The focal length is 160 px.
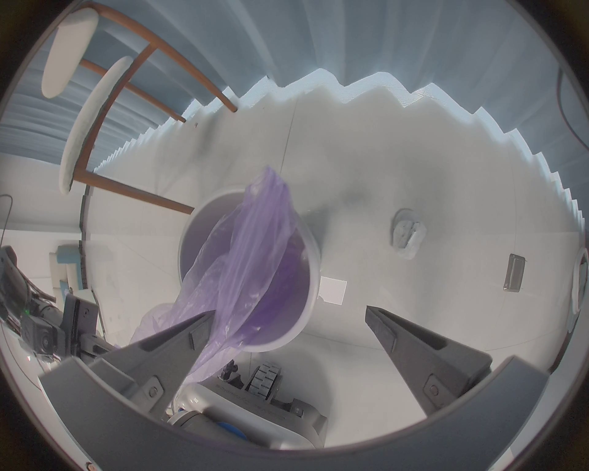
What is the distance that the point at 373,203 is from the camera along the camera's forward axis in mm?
373

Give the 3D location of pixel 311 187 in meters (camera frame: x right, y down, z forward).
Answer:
(0.048, -0.132, 0.420)

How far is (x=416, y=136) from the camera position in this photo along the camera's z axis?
0.342 meters

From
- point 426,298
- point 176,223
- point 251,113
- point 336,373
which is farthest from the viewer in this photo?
point 176,223

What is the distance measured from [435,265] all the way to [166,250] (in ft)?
3.132

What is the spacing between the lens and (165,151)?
63.8 centimetres

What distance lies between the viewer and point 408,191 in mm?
349

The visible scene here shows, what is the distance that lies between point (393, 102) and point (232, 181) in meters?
0.588

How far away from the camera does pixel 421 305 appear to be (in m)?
0.323

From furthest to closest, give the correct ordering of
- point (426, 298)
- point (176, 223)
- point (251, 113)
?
point (176, 223) > point (251, 113) > point (426, 298)

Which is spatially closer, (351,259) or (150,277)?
(351,259)

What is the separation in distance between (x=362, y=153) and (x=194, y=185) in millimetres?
603

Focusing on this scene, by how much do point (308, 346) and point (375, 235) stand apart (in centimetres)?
35.6

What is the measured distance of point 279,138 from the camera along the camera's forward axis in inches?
17.95

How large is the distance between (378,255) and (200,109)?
38.28 inches

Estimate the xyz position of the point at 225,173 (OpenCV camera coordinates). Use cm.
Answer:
(-23.7, -21.6, 50.5)

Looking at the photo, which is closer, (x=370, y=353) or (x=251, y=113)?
(x=370, y=353)

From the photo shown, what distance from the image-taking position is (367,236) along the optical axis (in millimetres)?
374

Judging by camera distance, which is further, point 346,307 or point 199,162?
point 199,162

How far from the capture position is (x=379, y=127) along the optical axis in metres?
0.373

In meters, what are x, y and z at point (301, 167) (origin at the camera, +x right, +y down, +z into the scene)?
(0.022, -0.193, 0.430)

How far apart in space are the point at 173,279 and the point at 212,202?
57.5cm

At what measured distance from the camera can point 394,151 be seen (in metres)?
0.361
